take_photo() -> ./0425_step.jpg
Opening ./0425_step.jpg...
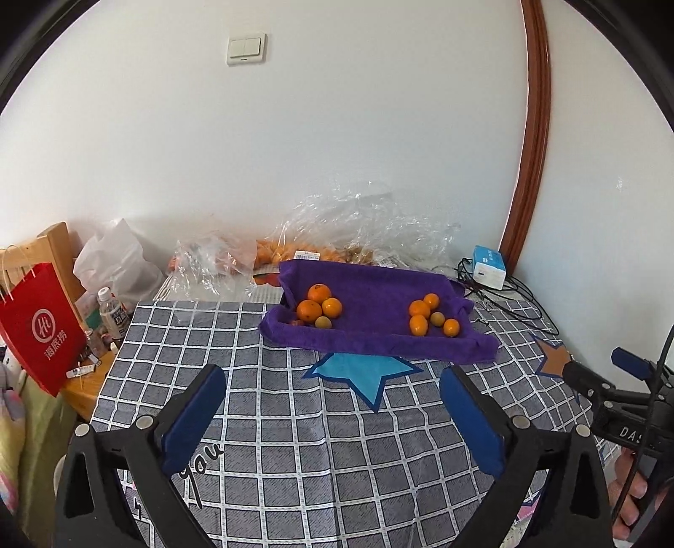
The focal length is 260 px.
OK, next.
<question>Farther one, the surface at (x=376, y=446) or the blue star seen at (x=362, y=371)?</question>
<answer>The blue star seen at (x=362, y=371).</answer>
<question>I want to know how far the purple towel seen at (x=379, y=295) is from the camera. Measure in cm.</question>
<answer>50.6 centimeters.</answer>
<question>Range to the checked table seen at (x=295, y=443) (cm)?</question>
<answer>25.5 centimeters.</answer>
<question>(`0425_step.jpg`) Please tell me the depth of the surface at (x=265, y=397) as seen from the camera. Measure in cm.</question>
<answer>30.2 centimeters.</answer>
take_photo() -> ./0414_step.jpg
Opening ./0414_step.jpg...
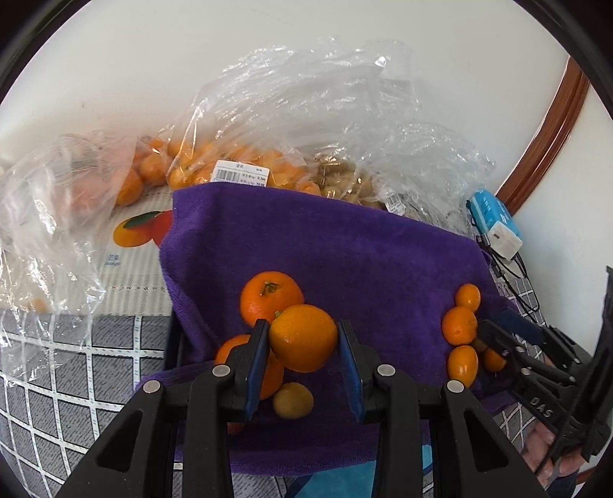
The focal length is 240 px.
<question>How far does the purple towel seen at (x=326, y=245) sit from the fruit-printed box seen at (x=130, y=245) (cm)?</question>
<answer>18.3 centimeters.</answer>
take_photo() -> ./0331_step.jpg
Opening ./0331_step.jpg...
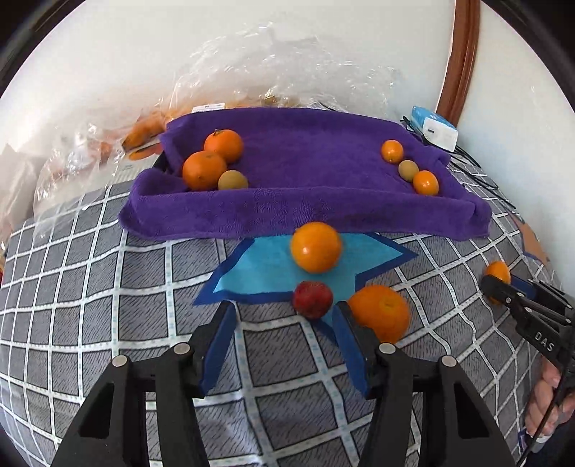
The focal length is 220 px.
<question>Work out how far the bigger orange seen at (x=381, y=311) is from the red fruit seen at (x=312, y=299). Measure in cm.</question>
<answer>3.9 centimeters.</answer>
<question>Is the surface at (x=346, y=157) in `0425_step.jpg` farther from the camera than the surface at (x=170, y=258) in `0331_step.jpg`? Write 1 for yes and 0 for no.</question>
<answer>1</answer>
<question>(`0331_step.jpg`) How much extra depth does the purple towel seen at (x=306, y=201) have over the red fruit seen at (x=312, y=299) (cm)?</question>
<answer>2.8 centimeters.</answer>
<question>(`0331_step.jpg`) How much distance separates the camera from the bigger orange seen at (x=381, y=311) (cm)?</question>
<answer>10.5 centimeters.</answer>
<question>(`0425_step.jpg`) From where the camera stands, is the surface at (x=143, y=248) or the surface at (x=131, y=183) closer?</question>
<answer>The surface at (x=131, y=183).</answer>
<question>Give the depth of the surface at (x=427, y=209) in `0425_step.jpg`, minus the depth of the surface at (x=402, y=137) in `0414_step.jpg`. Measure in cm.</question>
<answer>38.4 centimeters.</answer>
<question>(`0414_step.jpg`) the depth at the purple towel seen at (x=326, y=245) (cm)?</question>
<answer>21.9 centimeters.</answer>
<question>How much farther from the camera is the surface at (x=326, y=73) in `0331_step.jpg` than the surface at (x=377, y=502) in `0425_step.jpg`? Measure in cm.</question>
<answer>10.1 centimeters.</answer>
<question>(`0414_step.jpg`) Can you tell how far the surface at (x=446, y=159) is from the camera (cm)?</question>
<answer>26.1 centimeters.</answer>
